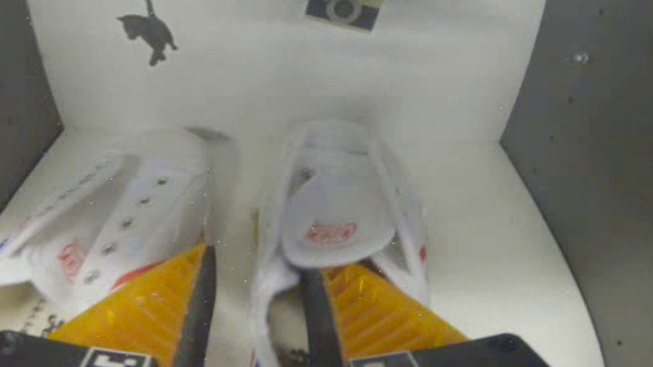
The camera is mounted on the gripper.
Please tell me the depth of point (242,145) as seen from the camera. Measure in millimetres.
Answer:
approx. 275mm
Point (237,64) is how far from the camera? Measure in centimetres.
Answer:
approx. 23.2cm
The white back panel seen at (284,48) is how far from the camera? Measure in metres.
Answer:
approx. 0.227m
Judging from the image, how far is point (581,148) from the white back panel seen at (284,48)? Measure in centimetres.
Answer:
approx. 19.0cm
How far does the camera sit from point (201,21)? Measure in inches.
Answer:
approx. 8.2in
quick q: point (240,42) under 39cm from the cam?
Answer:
yes
